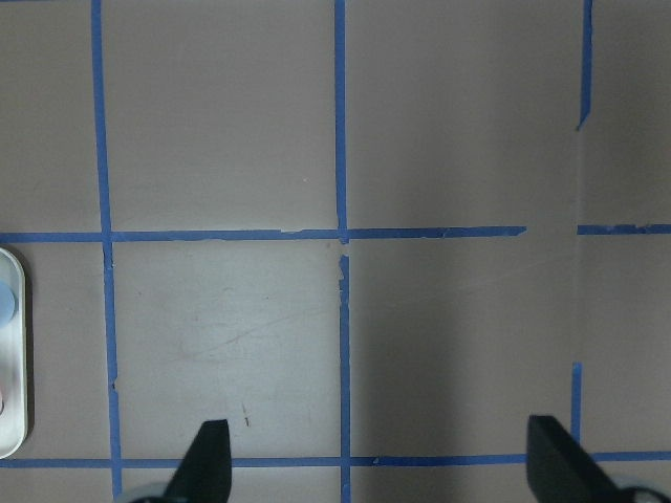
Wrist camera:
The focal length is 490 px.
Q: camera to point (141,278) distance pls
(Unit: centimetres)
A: Roughly 49.4 cm.
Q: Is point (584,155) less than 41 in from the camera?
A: yep
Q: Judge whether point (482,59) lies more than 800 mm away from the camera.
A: nope
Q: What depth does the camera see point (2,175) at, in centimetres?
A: That's 48.2 cm.
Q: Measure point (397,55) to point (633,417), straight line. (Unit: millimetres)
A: The distance is about 444 mm.
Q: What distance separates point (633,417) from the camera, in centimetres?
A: It's about 51.1 cm away.
